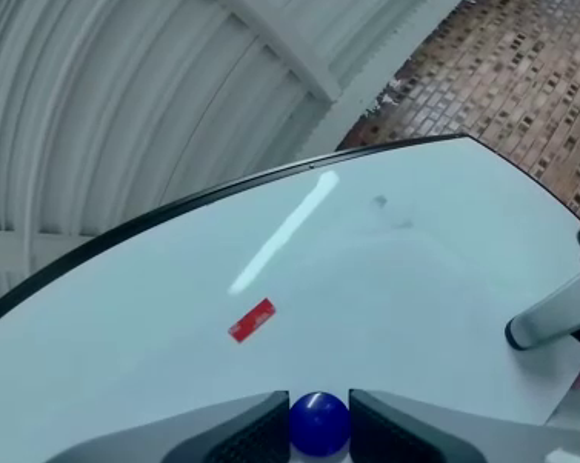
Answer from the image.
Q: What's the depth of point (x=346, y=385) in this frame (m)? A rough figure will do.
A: 0.09 meters
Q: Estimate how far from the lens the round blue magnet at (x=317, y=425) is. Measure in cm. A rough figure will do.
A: 8 centimeters
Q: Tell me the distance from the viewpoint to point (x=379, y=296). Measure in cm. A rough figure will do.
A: 13 centimeters
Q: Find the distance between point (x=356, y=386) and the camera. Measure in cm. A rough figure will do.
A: 9 centimeters
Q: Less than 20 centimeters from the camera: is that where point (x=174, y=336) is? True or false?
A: true
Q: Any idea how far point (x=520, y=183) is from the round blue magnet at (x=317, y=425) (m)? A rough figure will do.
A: 0.54 meters
